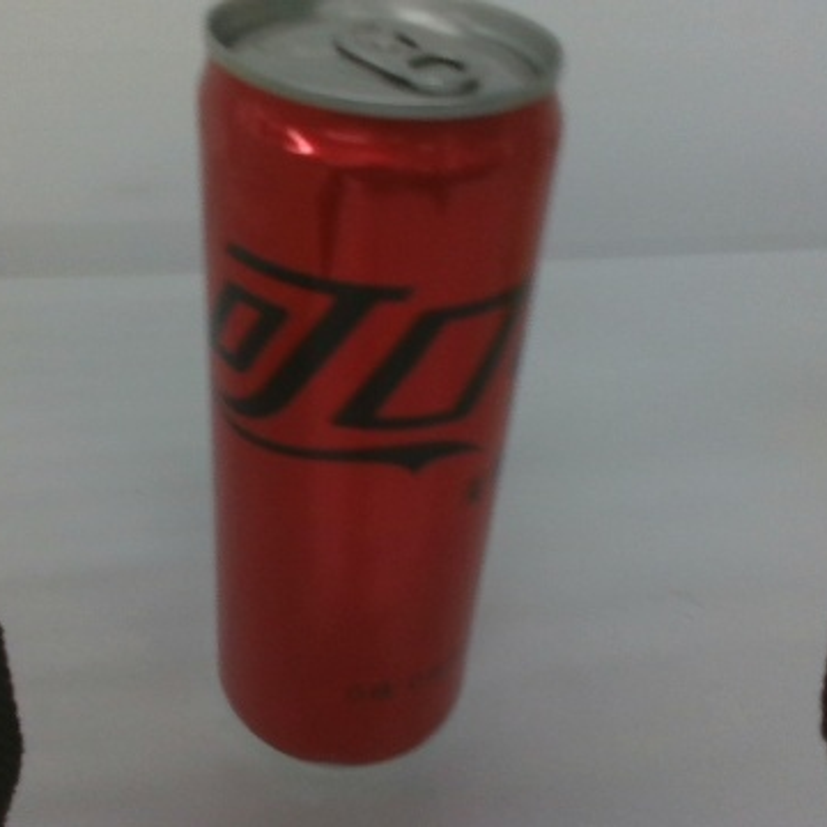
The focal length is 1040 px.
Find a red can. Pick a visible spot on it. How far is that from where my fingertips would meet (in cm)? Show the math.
Where the fingertips would meet: at (417, 669), depth ≈ 11.9 cm
Red can: at (382, 106), depth ≈ 13.9 cm
Ahead = object depth - fingertip depth = 13.9 - 11.9 = 2.0 cm
Right of the fingertips ≈ -0.4 cm
Down from the fingertips ≈ -7.1 cm
Straight-line distance = sqrt(ahead^2 + right^2 + down^2) = sqrt(2.0^2 + (-0.4)^2 + (-7.1)^2) = 7.4 cm
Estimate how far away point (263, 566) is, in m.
0.19
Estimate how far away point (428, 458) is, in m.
0.17
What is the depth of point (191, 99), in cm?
40.5
